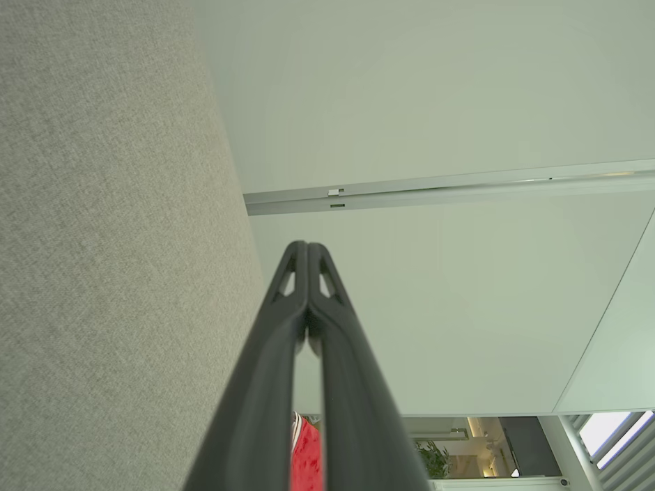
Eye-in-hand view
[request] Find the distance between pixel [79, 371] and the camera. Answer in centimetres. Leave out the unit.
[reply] 16.0
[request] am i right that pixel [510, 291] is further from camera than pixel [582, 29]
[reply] Yes
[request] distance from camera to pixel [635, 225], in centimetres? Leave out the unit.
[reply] 84.3
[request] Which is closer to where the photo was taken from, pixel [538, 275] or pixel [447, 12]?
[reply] pixel [447, 12]
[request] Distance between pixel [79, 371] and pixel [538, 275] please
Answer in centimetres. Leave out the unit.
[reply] 101.4
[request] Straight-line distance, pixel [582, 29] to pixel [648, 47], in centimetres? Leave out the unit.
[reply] 13.9
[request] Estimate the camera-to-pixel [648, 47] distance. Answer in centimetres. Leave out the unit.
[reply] 63.3
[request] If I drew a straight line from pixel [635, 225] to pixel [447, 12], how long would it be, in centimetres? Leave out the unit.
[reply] 67.6
